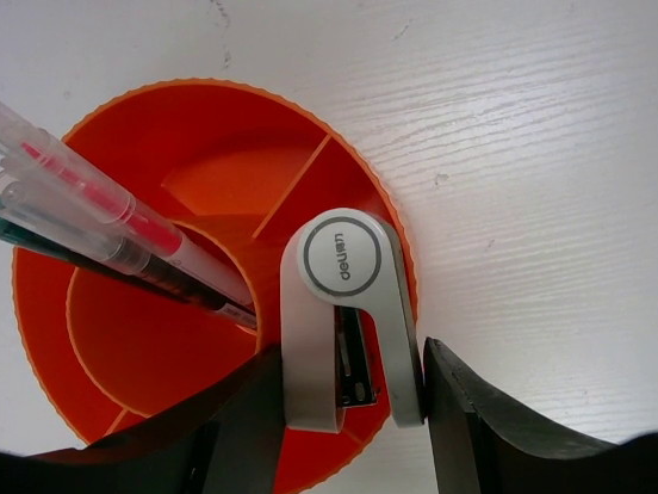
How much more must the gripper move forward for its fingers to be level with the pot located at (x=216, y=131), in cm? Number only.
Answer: 9.4
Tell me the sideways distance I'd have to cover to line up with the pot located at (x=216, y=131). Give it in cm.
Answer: left by 5.9
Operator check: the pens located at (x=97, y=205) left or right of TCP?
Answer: left
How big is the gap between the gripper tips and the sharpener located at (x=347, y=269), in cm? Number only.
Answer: 3.7
